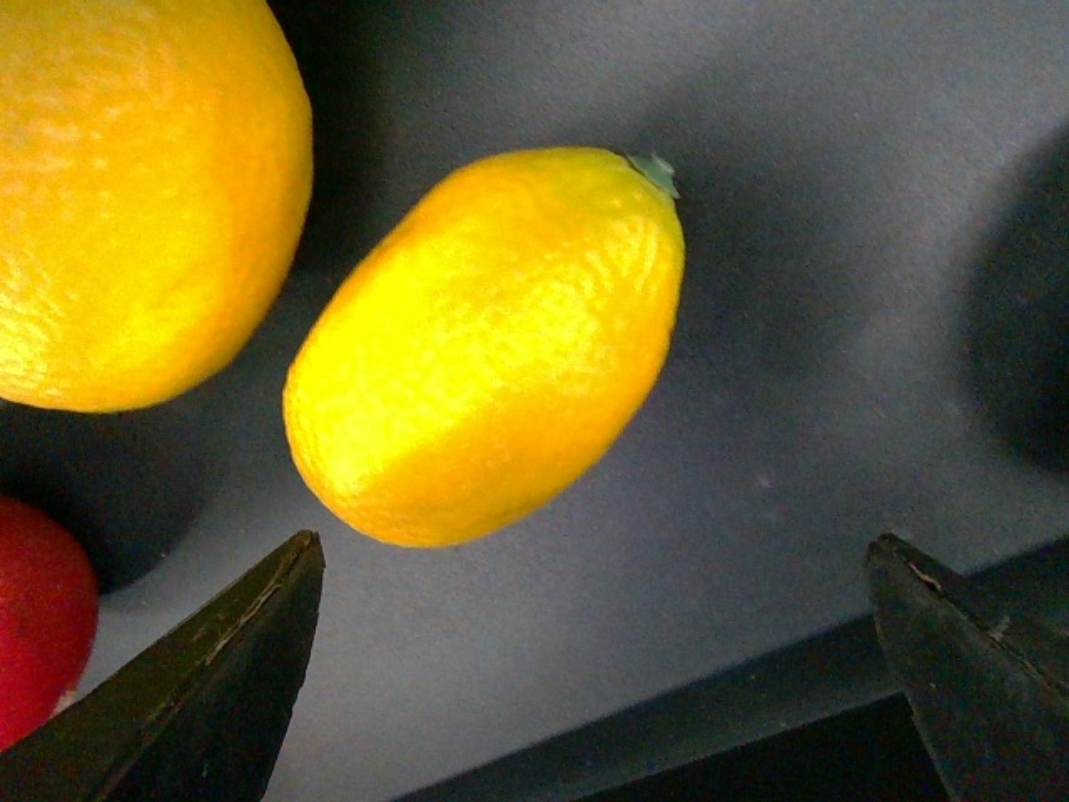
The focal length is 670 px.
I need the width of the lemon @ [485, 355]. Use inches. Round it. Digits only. 2
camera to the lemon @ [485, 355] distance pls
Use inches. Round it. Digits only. 4
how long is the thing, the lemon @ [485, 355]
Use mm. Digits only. 72
